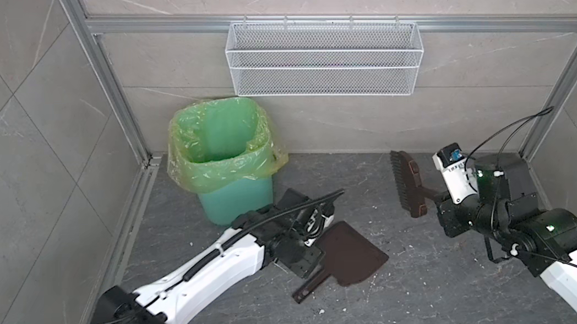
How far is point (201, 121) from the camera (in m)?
0.973
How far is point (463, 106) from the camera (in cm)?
113.8
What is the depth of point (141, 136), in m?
1.202
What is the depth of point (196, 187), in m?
0.919
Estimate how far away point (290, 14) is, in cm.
93.0
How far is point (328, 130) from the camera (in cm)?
121.7
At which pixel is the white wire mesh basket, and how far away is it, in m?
(261, 65), 0.955 m
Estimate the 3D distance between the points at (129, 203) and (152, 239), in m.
0.207
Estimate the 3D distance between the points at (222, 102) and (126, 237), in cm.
44.7
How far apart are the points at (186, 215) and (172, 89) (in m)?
0.342
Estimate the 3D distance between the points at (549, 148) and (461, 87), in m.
0.357
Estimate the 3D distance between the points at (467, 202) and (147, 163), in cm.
98.4
